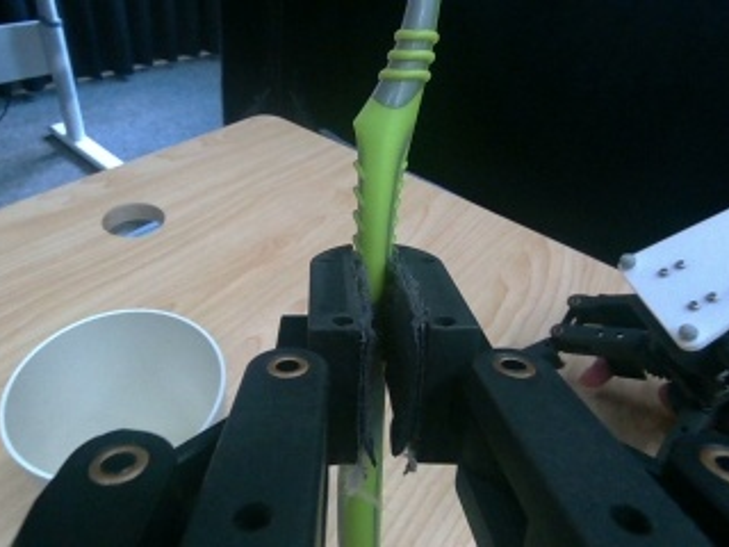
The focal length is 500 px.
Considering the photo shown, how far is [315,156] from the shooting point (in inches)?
20.64

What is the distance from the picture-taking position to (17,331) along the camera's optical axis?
11.49 inches

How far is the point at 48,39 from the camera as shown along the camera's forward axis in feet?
4.498

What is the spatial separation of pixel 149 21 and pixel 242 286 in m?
2.283

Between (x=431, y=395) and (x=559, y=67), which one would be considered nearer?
(x=431, y=395)

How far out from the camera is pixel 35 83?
1873mm

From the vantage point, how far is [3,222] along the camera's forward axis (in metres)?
0.370

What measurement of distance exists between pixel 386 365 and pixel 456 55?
1.161 m

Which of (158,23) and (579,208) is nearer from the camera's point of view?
(579,208)

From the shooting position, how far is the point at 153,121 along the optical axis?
6.049ft

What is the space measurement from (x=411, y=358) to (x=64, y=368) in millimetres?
168

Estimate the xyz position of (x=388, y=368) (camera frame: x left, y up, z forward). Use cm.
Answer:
(-0.4, -1.8, 9.3)

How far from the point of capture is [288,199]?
17.83 inches

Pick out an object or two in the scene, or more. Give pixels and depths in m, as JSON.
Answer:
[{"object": "small white paper cup", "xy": [115, 381], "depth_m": 0.211}]

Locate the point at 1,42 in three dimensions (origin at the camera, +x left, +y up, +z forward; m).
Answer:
(1.029, 0.656, 1.314)

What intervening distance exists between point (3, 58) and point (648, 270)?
173.2 centimetres

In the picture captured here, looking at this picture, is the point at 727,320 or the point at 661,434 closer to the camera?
the point at 727,320

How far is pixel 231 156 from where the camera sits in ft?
1.647
